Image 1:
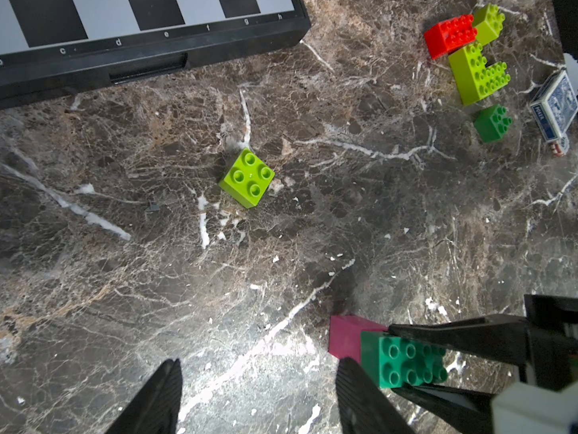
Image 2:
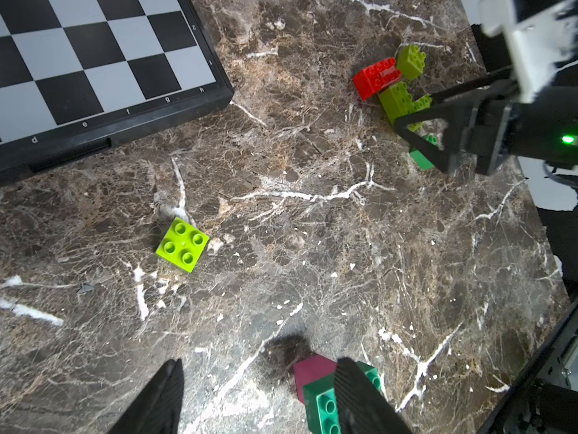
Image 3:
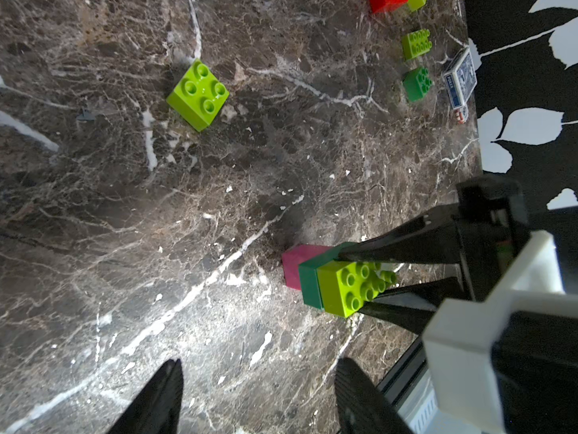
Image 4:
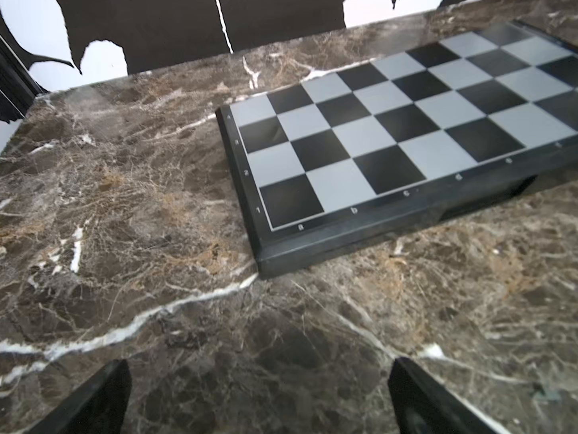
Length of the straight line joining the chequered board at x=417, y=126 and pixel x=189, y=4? roughly 0.310 m
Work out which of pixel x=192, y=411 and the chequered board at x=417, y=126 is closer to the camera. pixel x=192, y=411
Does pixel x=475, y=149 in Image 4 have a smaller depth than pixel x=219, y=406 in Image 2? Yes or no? yes
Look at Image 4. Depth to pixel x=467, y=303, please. roughly 0.157 m
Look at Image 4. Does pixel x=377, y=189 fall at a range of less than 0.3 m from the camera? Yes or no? yes
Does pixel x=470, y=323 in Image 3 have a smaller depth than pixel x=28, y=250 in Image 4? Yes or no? yes
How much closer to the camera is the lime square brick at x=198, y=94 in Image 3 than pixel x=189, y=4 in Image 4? 0.139 m
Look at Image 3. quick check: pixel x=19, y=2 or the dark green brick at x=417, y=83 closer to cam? pixel x=19, y=2
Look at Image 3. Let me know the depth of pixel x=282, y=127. roughly 0.259 m
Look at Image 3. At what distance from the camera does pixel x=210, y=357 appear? roughly 0.205 m
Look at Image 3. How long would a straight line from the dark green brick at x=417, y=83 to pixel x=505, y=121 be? roughly 0.391 m
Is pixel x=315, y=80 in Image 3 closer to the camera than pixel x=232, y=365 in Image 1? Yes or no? no
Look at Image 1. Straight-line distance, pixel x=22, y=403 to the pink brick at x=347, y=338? roughly 0.227 m
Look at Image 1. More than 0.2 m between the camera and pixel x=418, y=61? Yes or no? yes
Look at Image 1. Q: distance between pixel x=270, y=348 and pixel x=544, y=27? roughly 0.662 m
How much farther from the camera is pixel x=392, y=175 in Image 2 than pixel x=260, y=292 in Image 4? 0.217 m
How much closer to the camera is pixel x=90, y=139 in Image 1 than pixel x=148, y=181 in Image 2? 0.047 m
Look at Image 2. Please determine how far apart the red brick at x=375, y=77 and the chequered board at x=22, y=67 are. roughly 0.359 m
